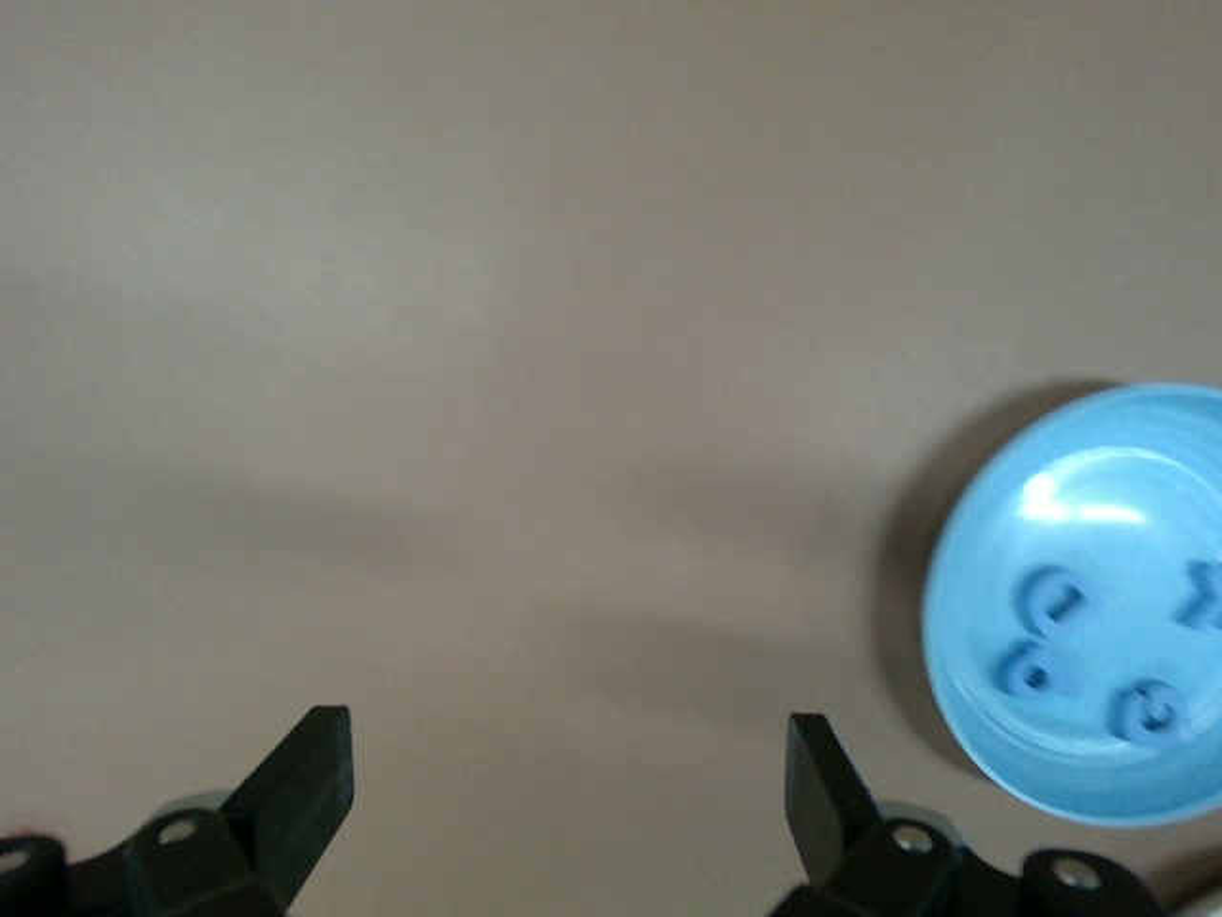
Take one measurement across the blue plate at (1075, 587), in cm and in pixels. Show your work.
Physical size: about 18.7 cm
Opposite edges: (1073, 404), (1073, 818)
Apparent size = 818 - 404 = 414 px
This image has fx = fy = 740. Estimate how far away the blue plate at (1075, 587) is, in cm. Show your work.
Depth = focal length * physical size / apparent size = 740 * 18.7 / 414 = 33.4 cm
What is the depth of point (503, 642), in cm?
33.3
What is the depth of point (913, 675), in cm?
34.6
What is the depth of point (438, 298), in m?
0.31
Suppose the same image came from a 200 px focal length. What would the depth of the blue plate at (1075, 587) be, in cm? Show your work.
Depth = focal length * physical size / apparent size = 200 * 18.7 / 414 = 9.0 cm
